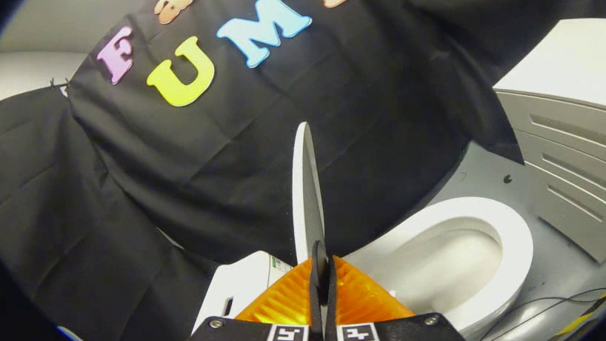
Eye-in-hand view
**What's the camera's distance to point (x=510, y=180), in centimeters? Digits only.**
85.0

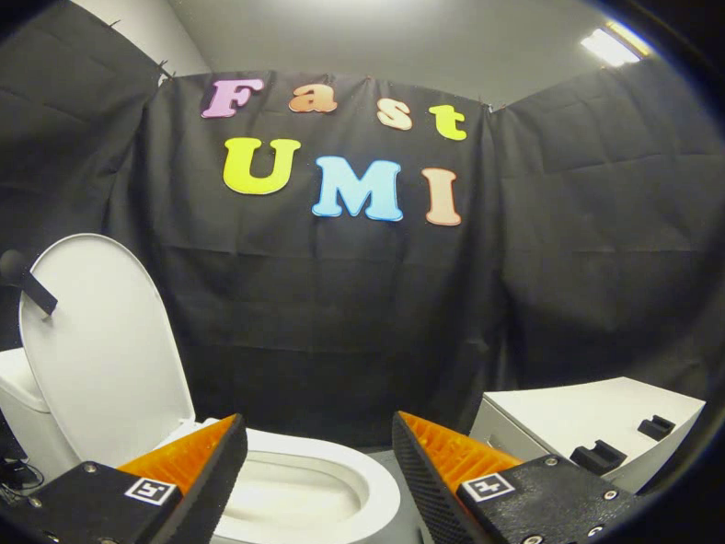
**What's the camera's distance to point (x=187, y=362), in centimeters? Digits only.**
100.6

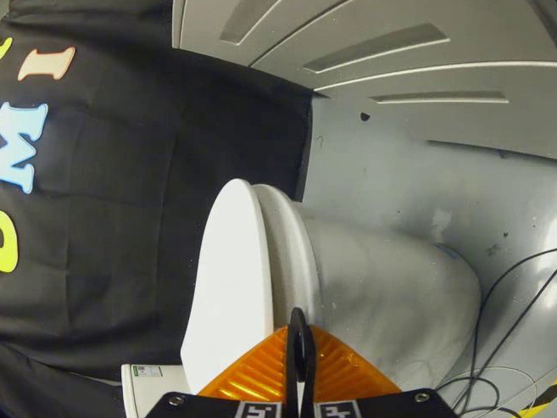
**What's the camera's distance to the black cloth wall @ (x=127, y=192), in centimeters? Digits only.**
92.4

